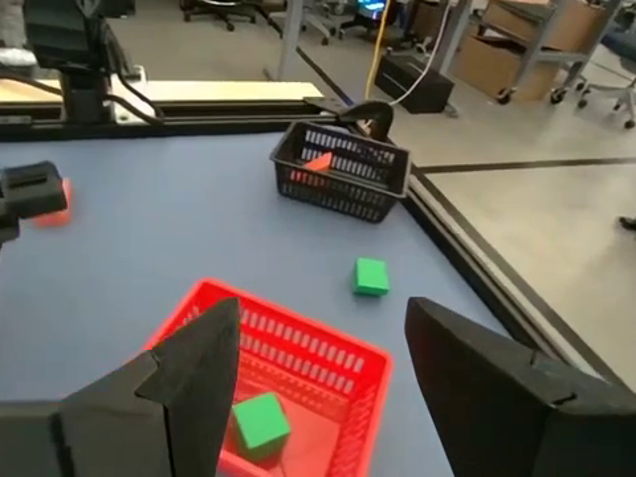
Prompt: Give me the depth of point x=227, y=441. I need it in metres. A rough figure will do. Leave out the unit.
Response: 0.3

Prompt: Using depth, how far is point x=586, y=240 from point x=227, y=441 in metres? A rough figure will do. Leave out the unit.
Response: 2.3

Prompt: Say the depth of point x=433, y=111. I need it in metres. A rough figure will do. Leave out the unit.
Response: 3.0

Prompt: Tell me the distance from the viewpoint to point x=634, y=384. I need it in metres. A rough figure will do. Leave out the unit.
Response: 1.5

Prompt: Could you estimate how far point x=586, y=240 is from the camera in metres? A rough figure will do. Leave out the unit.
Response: 2.1

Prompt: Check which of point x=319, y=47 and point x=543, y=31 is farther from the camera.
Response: point x=319, y=47

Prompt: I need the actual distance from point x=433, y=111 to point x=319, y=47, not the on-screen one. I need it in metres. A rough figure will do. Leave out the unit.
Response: 1.2

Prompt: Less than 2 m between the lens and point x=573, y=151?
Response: no

